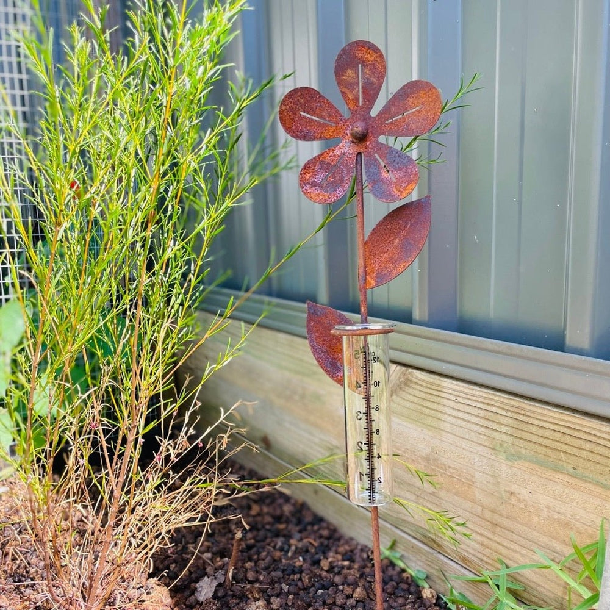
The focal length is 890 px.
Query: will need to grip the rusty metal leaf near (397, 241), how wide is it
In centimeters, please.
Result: Close to 4.2cm.
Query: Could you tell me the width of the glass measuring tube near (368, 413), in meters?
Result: Around 0.035m, I'd say.
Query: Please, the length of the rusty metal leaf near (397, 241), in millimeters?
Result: around 93mm
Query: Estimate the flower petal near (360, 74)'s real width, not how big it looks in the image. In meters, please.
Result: Around 0.041m across.
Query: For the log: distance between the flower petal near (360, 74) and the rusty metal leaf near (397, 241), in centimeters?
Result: Around 14.1cm, point to point.
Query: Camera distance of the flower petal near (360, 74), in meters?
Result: It's about 0.733m away.
